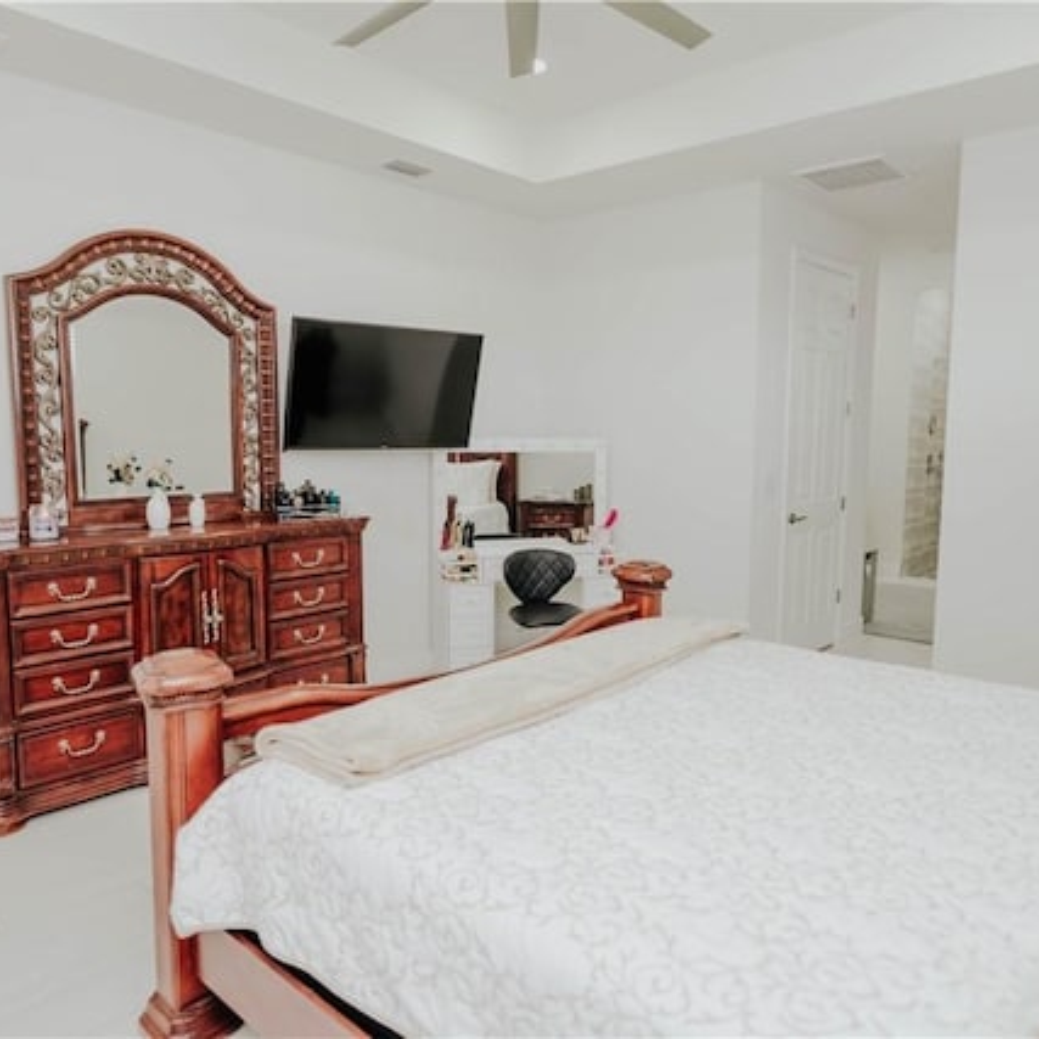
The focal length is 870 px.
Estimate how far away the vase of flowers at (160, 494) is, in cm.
351.9
